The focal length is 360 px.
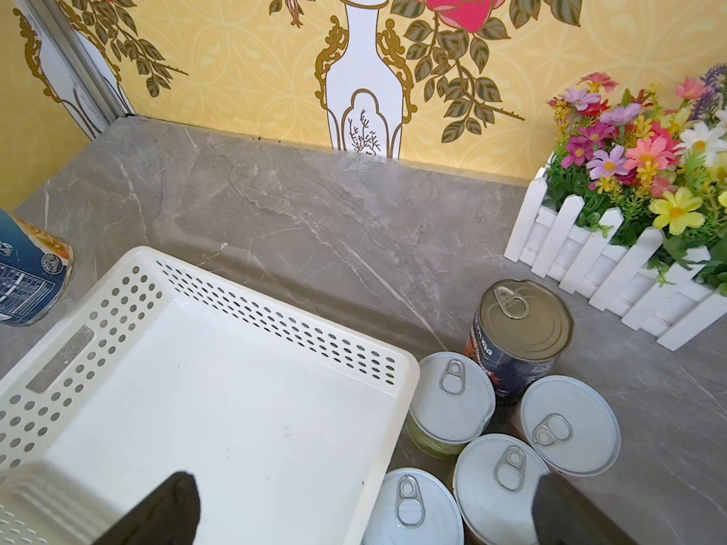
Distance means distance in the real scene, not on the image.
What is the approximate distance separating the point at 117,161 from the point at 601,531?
76.1 cm

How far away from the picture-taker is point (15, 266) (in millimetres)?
275

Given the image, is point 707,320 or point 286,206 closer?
point 707,320

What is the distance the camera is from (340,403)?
1.200 ft

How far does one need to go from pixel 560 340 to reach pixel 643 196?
13.8 centimetres

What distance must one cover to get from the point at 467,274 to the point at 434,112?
0.24 metres

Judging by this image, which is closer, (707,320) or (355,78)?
(707,320)

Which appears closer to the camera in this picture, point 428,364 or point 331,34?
point 428,364

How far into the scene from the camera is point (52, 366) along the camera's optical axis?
38.1 cm

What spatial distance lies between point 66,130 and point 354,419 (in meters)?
0.74

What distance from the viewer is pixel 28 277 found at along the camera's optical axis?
0.931 ft

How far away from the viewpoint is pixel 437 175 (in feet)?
1.86

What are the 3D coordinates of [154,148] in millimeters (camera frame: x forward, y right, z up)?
(640, -371, 203)

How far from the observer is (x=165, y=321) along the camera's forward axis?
43.2 cm

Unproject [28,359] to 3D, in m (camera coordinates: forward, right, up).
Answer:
(0.330, -0.316, -0.077)

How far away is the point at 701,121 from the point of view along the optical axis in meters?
0.31

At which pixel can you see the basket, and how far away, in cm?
[279, 328], 38.2 cm

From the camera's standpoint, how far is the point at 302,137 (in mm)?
648
